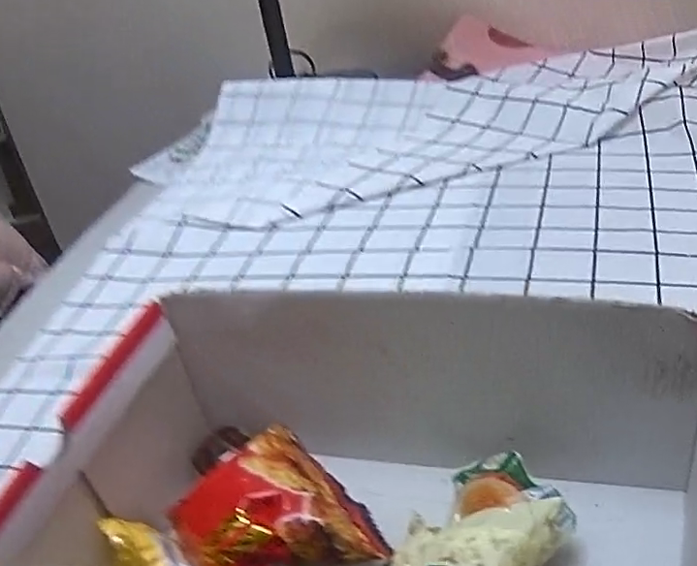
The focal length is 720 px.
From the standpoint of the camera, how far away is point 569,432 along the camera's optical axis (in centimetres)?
33.1

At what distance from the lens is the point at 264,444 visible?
0.330 meters

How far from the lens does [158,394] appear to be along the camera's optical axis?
0.370 meters

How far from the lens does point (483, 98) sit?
0.792m

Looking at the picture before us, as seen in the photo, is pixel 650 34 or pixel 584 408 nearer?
pixel 584 408

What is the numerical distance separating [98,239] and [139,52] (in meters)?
0.501

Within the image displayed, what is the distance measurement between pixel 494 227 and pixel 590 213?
0.270 feet

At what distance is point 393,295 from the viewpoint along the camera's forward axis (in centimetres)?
32.9

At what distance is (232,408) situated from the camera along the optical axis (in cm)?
40.1

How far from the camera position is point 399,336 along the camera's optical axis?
1.108ft

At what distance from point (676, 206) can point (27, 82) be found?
43.25 inches

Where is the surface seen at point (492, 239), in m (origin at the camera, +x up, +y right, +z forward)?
(0.036, 0.114, 0.569)

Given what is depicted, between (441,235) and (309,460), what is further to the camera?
(441,235)

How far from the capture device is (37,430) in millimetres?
480

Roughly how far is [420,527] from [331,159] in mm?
512

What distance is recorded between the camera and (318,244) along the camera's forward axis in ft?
2.015

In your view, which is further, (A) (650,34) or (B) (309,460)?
(A) (650,34)

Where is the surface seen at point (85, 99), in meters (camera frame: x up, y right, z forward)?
(0.334, -0.453, 1.179)

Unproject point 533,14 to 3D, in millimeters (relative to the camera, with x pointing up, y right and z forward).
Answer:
(383, 251, 938)

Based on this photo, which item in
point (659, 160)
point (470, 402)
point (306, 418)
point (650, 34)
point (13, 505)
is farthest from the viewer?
point (650, 34)

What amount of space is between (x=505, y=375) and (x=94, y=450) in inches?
7.75

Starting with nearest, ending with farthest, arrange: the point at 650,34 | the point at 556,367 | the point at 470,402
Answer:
the point at 556,367
the point at 470,402
the point at 650,34

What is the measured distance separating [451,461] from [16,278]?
36.79 inches
